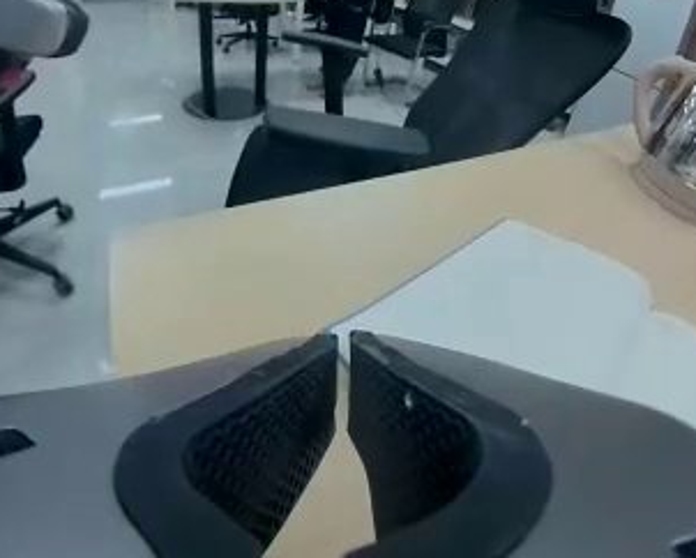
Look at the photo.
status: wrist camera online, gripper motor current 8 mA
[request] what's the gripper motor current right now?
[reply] 8 mA
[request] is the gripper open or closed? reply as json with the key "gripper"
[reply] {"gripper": "closed"}
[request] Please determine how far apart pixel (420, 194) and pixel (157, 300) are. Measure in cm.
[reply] approx. 23.6 cm
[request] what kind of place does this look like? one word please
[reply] office
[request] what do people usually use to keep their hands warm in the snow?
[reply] gloves or mittens
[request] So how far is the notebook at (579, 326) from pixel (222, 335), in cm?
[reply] approx. 23.9 cm
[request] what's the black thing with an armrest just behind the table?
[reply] an office chair
